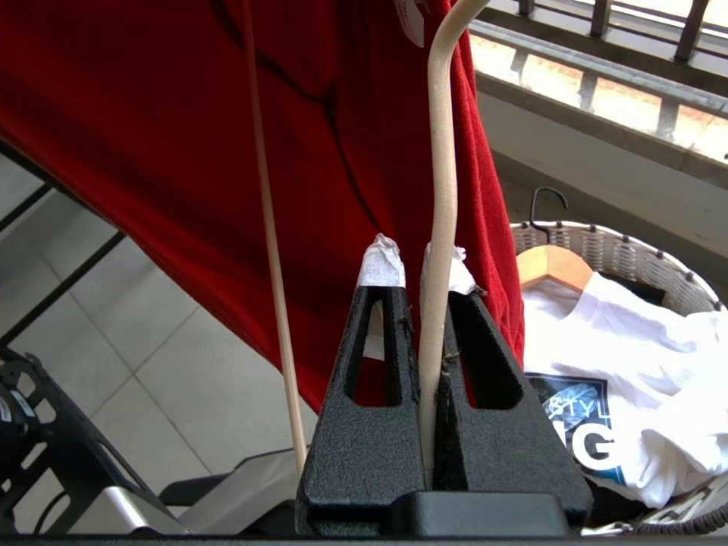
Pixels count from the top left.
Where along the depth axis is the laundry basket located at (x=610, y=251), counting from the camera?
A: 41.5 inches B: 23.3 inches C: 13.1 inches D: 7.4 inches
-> B
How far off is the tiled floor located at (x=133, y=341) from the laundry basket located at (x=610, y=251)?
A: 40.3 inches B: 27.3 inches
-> A
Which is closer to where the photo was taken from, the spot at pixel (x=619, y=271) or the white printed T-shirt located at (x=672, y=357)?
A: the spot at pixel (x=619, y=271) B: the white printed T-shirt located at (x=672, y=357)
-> B
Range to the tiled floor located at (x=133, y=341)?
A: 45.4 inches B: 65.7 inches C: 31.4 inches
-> A
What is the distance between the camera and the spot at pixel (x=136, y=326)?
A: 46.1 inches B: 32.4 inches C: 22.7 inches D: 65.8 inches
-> A
